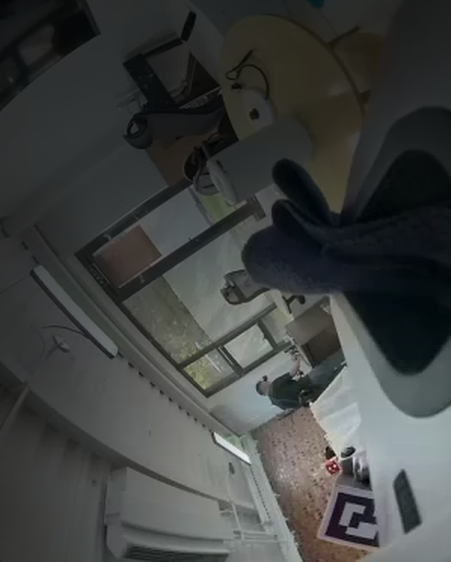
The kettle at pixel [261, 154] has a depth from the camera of 1.5 feet.
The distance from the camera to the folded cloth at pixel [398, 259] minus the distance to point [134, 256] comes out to -9.5 feet.
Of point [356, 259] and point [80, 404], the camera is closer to point [356, 259].
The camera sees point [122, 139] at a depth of 6.3 feet.
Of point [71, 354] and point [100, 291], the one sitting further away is point [100, 291].
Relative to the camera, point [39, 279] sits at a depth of 5.4 feet.
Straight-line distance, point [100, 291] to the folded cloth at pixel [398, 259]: 10.9 feet.
